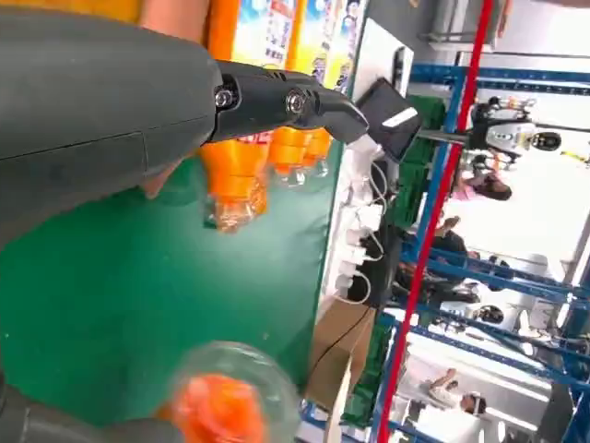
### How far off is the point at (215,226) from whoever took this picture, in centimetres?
49.0 cm

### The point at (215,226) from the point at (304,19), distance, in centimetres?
27.1 cm

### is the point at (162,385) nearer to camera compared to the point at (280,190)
yes

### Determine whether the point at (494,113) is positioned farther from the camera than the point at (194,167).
yes

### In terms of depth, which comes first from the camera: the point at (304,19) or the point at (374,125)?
the point at (304,19)

